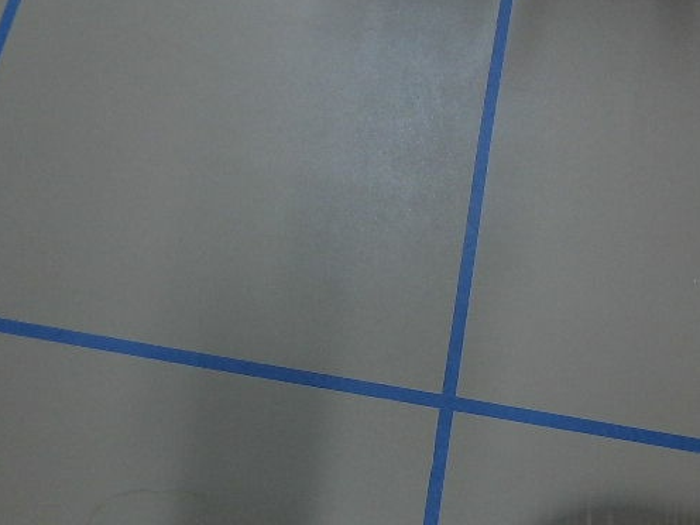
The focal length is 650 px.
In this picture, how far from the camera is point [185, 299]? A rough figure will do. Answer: 48 centimetres
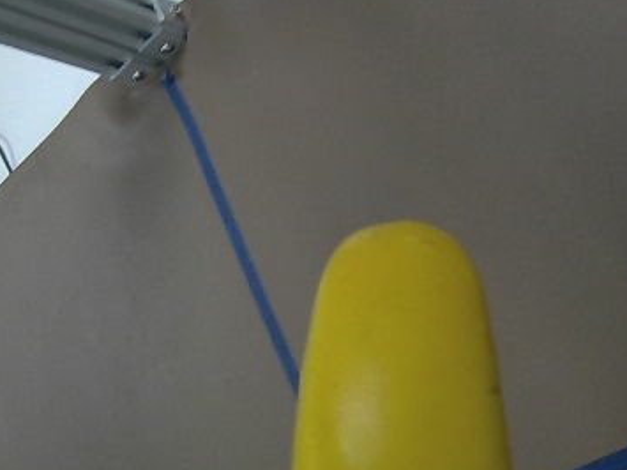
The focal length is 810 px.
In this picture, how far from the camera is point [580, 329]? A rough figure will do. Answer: 40 centimetres
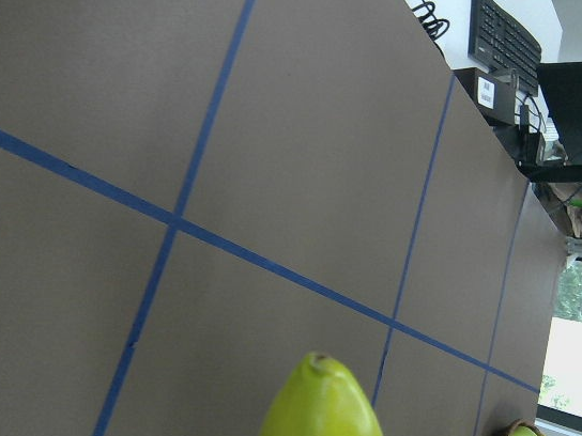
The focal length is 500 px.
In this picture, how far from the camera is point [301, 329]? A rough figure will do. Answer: 55 centimetres
